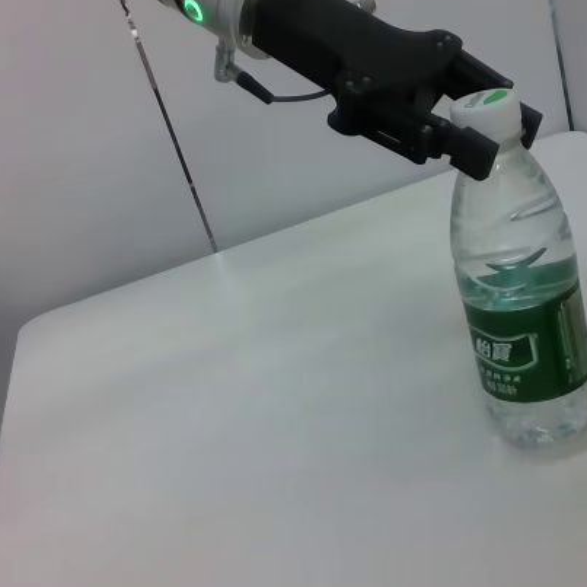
How much is the width of the bottle? I need it in cm. Round it. Answer: 6cm.
Longest side of the bottle — how long? I need it in cm. Round it. Answer: 18cm.
